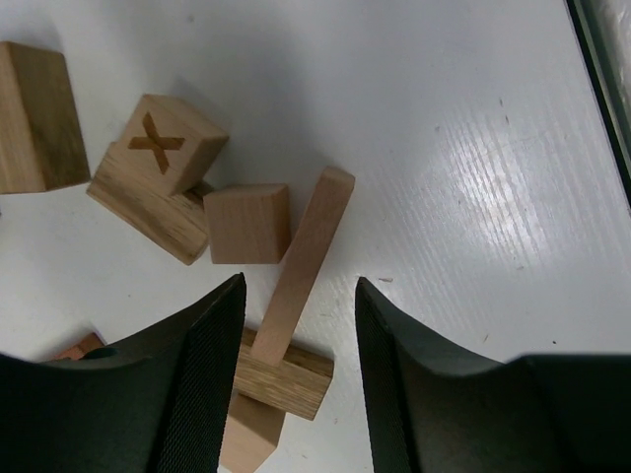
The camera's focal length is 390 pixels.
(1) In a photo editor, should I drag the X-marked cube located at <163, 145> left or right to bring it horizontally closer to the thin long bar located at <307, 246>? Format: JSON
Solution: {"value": "right"}
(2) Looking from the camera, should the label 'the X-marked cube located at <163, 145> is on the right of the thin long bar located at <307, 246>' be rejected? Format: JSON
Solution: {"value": "yes"}
